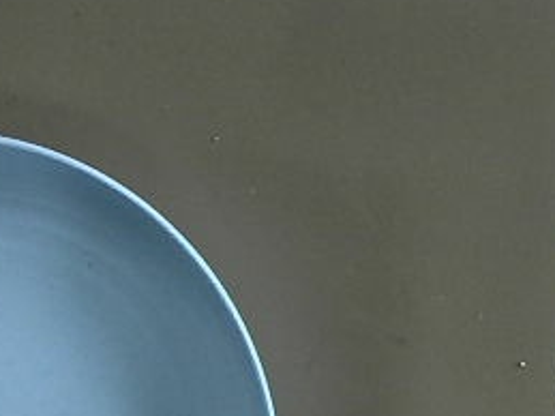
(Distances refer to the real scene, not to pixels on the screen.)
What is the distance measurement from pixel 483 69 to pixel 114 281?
0.146m

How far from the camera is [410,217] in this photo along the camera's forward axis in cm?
33.8

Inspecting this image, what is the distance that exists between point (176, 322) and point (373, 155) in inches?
3.47

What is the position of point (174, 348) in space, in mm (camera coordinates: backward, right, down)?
(-346, -35, 48)

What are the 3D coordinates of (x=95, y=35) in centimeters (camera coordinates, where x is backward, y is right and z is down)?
(-35.7, -6.4, -6.1)

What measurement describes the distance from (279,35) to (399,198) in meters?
0.070

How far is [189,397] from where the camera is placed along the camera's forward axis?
0.346 m

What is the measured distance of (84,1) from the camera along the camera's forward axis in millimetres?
358

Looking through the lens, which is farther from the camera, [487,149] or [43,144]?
[43,144]

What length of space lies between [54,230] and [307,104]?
9.7 centimetres

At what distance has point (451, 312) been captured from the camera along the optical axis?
33.7 centimetres

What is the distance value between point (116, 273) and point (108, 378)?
0.124 ft

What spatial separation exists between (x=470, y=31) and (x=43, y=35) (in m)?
0.151

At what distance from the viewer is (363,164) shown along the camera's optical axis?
34.1cm

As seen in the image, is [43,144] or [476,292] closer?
[476,292]

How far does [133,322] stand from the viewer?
1.151 ft

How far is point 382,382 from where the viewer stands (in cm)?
34.3

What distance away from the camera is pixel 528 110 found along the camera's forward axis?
32.9 cm

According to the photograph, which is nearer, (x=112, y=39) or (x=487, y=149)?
(x=487, y=149)

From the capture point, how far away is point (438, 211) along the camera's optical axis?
1.104ft

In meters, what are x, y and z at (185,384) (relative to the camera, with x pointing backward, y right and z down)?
(-0.346, -0.031, 0.061)
